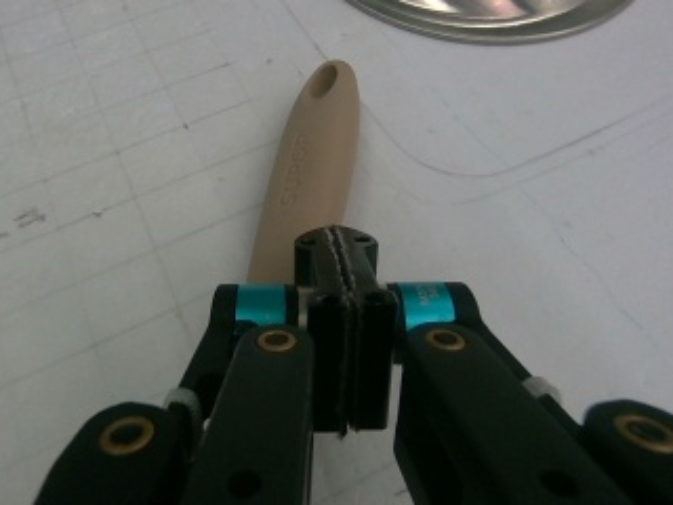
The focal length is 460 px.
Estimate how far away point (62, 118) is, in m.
0.155
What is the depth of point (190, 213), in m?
0.137
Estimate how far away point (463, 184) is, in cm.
13.9
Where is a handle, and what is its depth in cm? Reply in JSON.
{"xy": [308, 194], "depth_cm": 10.4}
